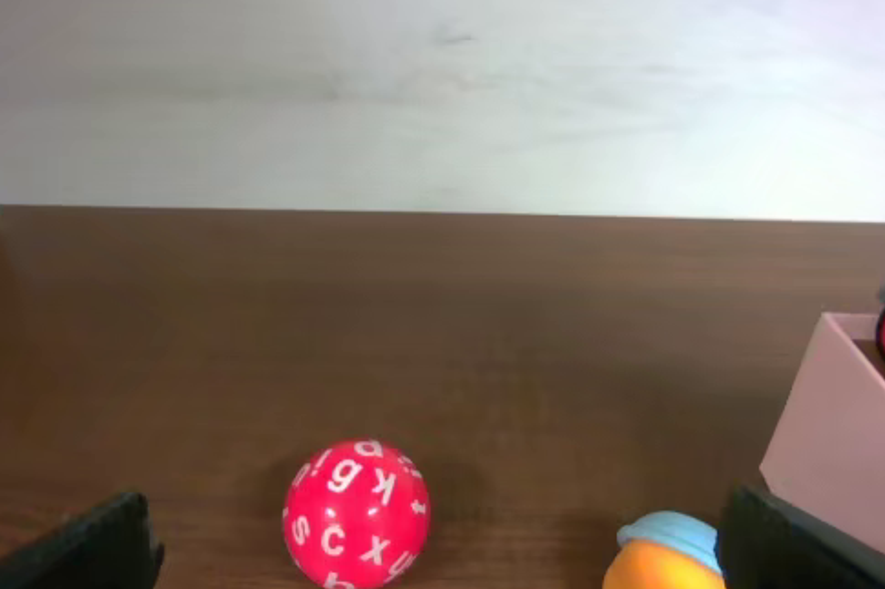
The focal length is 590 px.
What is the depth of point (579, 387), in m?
0.383
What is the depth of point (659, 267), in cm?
52.2
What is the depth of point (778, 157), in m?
0.573
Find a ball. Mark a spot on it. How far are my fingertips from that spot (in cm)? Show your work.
Where the fingertips would meet: at (438, 521), depth ≈ 9.5 cm
Ball: at (358, 498), depth ≈ 23.9 cm
Forward = object depth - fingertip depth = 23.9 - 9.5 = 14.4 cm
Right of the fingertips ≈ -3.4 cm
Down from the fingertips ≈ 4.2 cm
Distance = √(forward² + right² + down²) = √(14.4² + (-3.4)² + 4.2²) = 15.4 cm
